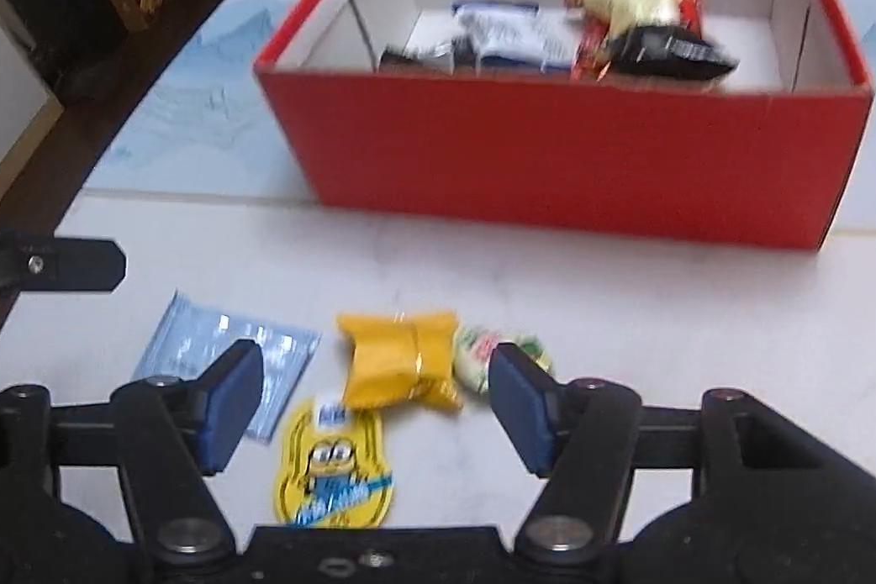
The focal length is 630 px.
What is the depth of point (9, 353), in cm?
36.7
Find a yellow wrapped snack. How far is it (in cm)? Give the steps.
Pixel: (400, 364)
Opposite edges: (349, 364), (454, 361)
Apparent size = sqrt((454 - 349)^2 + (364 - 361)^2) = 105 px
Physical size: about 4.6 cm
Depth = focal length * physical size / apparent size = 630 * 4.6 / 105 = 27.6 cm
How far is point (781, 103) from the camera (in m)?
0.199
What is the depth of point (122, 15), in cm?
226.9
